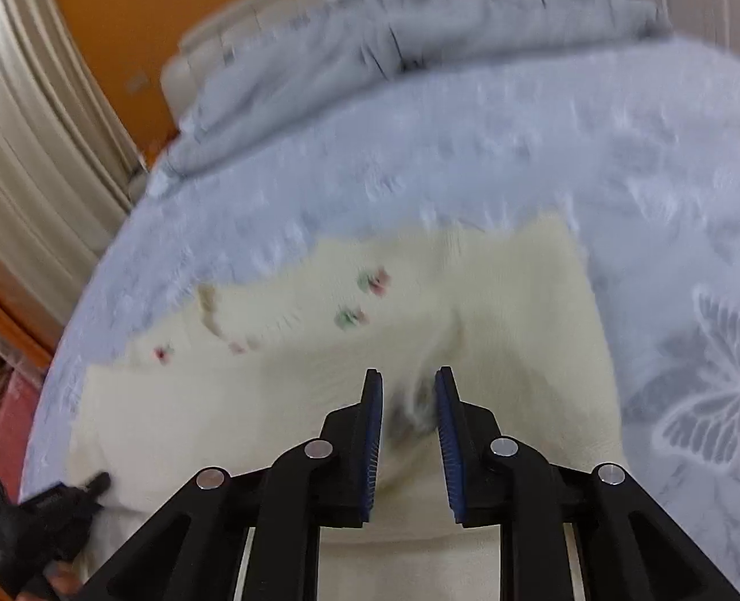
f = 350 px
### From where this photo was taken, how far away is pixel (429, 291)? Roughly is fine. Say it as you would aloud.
Twenty-three centimetres

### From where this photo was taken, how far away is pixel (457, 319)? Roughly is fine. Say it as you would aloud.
Twenty centimetres

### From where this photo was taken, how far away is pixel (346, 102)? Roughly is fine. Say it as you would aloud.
Sixty-eight centimetres

